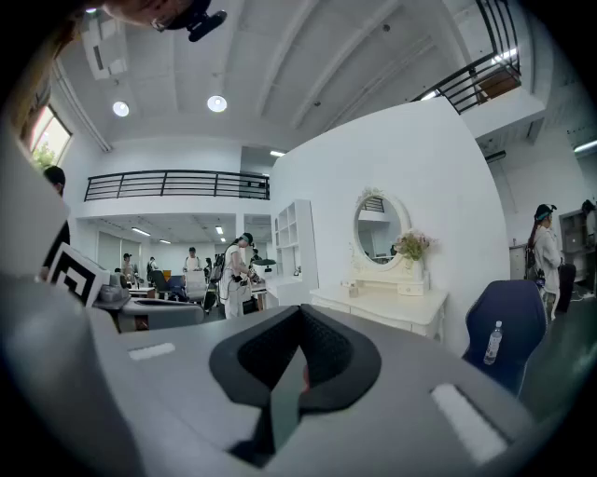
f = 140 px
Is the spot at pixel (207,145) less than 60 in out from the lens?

no

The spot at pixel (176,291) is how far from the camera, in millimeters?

Approximately 2403 mm.

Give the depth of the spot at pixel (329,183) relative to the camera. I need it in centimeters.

Approximately 164.1 cm.

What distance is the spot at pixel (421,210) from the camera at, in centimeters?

Around 77.0 cm.

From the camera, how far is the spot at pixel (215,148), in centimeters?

Around 366.9 cm.

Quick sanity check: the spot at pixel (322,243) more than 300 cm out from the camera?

no

